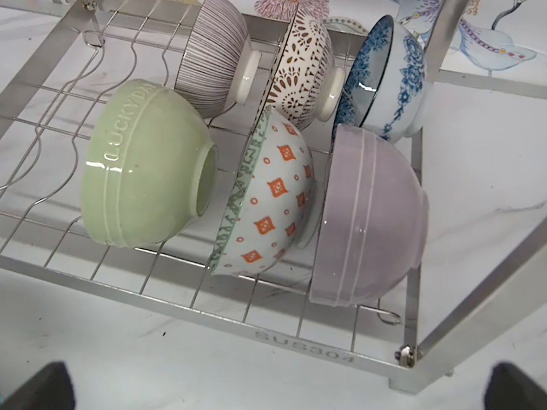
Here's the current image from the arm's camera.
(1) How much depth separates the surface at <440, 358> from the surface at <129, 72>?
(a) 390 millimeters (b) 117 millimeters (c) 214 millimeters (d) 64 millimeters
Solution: c
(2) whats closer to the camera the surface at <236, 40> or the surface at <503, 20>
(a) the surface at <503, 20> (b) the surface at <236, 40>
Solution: b
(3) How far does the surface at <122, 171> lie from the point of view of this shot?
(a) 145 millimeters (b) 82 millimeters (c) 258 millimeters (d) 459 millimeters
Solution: c
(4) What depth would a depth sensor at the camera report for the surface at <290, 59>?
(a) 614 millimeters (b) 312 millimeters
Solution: b
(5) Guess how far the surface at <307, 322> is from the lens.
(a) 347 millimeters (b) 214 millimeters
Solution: a
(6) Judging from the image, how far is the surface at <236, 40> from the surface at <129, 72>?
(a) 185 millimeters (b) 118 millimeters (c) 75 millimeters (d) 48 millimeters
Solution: a
